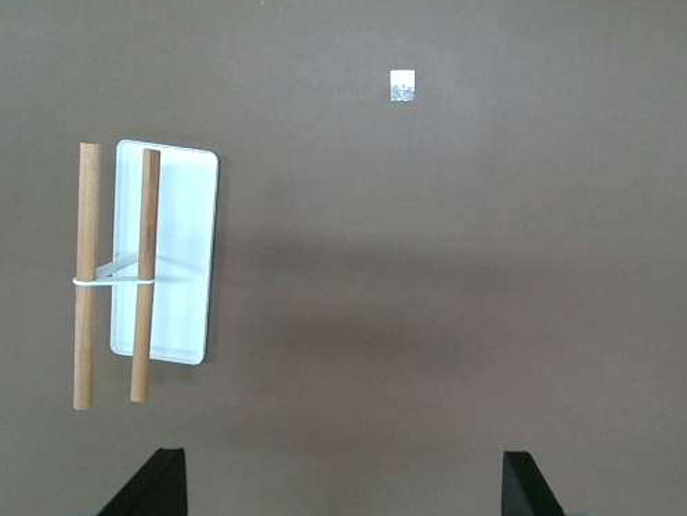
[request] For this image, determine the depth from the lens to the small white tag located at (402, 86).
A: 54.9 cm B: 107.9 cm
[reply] A: 54.9 cm
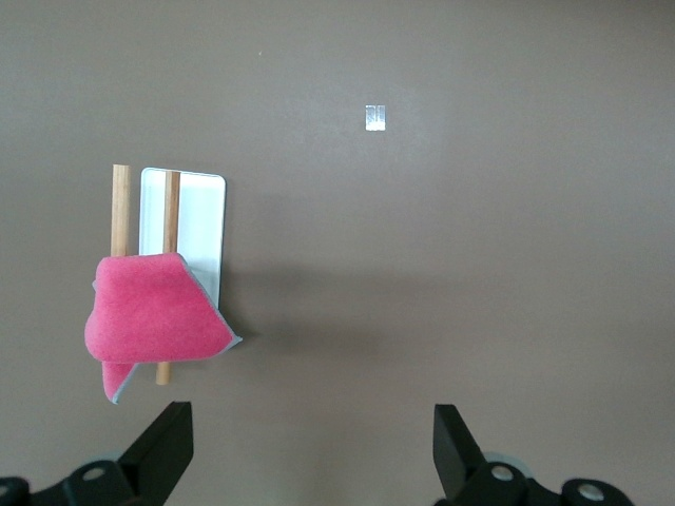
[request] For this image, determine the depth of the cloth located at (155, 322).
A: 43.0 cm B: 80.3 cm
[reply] A: 43.0 cm
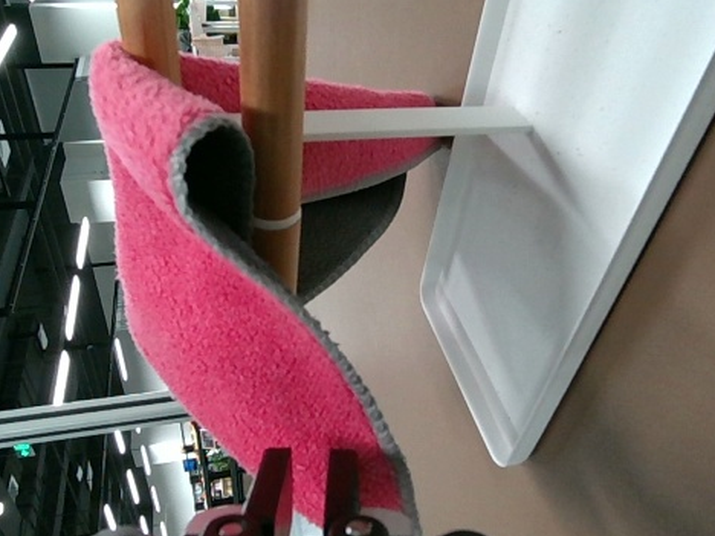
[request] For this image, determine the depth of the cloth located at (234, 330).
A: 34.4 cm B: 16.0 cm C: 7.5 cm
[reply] B: 16.0 cm
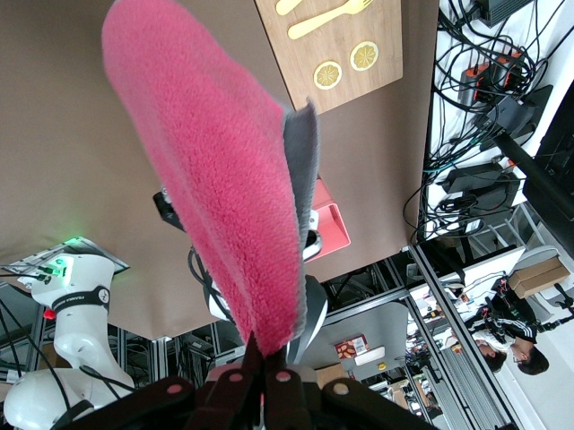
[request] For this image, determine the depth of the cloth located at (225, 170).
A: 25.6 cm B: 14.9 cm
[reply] B: 14.9 cm
